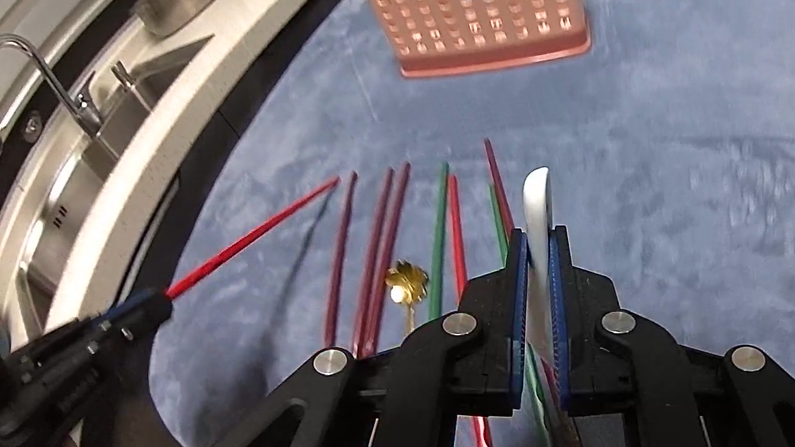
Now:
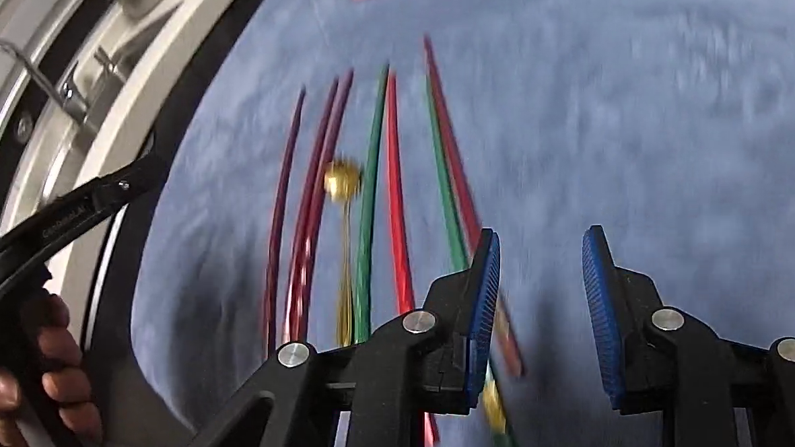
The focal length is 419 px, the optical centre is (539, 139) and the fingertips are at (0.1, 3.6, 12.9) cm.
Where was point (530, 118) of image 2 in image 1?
[594, 246]
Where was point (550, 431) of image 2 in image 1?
out of view
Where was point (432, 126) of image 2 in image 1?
[498, 238]
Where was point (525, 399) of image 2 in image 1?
out of view
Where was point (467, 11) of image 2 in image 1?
[528, 117]
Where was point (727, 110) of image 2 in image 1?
[771, 246]
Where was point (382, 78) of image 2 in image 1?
[442, 178]
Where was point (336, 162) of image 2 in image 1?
[398, 265]
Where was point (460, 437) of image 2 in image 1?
out of view
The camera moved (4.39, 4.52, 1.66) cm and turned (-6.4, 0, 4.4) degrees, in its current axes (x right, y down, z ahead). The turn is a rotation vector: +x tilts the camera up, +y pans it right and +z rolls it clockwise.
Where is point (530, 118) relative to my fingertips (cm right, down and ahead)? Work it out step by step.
Match in image 1: (594, 246)
Lens distortion: small
Without the rotation = (594, 246) rotated by (6.4, 0, -4.4) degrees = (599, 193)
Parallax in y = 193 - 118 = 75 px
Pixels from centre = 193 - 139 = 54 px
Depth = (focal length · move down - pixels from centre · move ahead) / parallax = (419 · 4.52 - 54 · 1.66) / 75 = (1893.88 - 89.64) / 75 = 1804.24 / 75 = 24.1 cm
Right of the camera = (x - centre x) · depth / focal length = (530 - 539) · 24.1 / 419 = -0.5 cm
Down from the camera = (y - centre y) · depth / focal length = (118 - 139) · 24.1 / 419 = -1.2 cm
From the fingertips = (right, down, depth) - fingertips = (-0.5, -1.2, 24.1) - (0.1, 3.6, 12.9) = (-0.6, -4.8, 11.2) cm
Between the fingers? no
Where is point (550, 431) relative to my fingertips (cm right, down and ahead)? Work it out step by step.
Match in image 1: out of view, so can't triangulate
Depth by eye ≈ 14.5 cm
Right of the camera ≈ 0.5 cm
Down from the camera ≈ 12.3 cm
From the fingertips = (right, down, depth) - fingertips = (0.5, 12.3, 14.5) - (0.1, 3.6, 12.9) = (0.4, 8.7, 1.6) cm
Between the fingers? no
